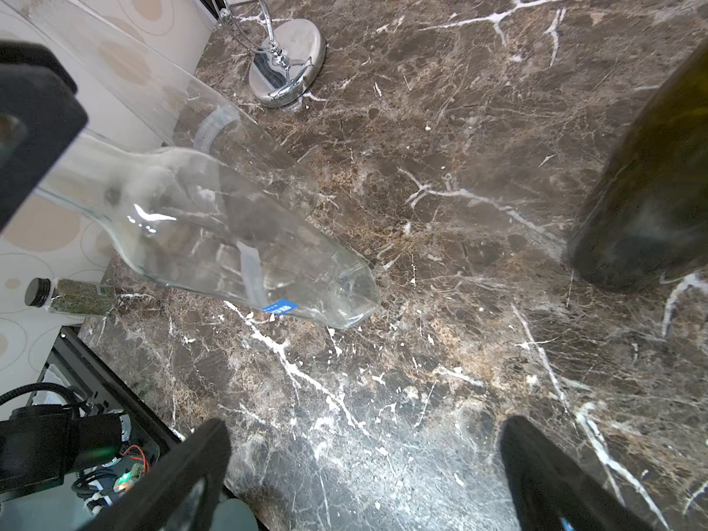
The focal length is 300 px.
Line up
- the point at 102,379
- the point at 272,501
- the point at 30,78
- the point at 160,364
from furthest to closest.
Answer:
the point at 102,379 > the point at 160,364 > the point at 272,501 > the point at 30,78

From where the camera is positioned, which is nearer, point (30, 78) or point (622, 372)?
point (30, 78)

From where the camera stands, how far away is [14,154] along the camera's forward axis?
9.5cm

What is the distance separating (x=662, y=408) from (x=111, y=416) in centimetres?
63.1

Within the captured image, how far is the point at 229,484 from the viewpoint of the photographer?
363mm

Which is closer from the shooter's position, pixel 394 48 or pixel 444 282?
pixel 444 282

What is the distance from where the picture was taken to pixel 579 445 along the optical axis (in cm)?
22.7

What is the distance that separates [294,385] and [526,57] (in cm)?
43.8

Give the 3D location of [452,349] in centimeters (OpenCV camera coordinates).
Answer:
(9.6, 7.6, 28.6)

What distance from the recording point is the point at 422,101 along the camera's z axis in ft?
1.215

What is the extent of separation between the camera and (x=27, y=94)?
3.64 inches

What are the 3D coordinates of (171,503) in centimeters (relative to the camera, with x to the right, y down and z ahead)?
(-4.2, 5.2, 7.1)

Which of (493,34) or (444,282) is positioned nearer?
(444,282)

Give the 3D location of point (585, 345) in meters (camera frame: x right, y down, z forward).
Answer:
(0.193, 0.062, 0.240)

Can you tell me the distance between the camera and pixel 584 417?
0.230 metres

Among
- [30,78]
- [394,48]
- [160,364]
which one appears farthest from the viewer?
[160,364]

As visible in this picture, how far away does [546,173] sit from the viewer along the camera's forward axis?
0.285 metres

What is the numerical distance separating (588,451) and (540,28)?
1.300 feet

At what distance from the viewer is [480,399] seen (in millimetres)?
265

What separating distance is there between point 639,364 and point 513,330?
90 millimetres

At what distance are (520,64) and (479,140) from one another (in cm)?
9.3

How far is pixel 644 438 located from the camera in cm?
21.2

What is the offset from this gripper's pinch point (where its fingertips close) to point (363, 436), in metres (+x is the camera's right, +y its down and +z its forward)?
(0.006, 0.113, 0.209)

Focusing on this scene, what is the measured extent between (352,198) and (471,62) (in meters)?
0.209

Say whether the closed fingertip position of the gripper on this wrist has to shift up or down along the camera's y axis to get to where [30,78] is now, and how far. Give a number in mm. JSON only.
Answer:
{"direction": "up", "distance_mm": 102}

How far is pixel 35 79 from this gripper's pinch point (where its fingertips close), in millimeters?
143

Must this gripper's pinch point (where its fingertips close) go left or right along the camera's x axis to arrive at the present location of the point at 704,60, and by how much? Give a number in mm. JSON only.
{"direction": "right", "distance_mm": 123}
